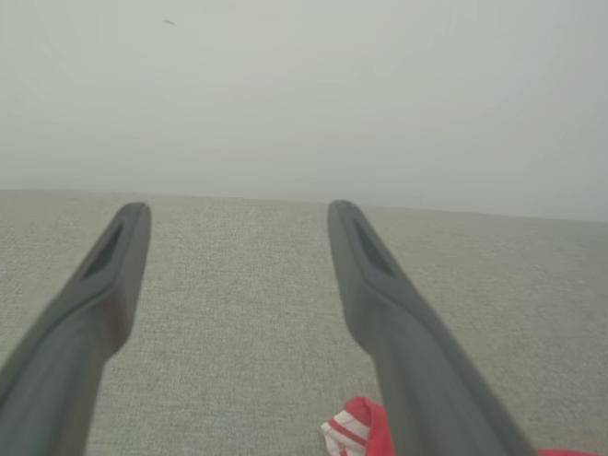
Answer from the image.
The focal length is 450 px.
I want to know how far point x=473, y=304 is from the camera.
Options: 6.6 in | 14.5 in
14.5 in
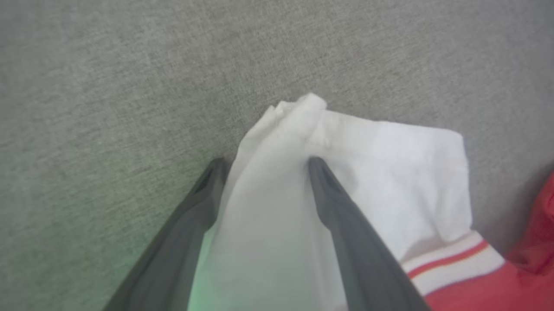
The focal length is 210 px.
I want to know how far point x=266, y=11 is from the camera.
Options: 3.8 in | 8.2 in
3.8 in
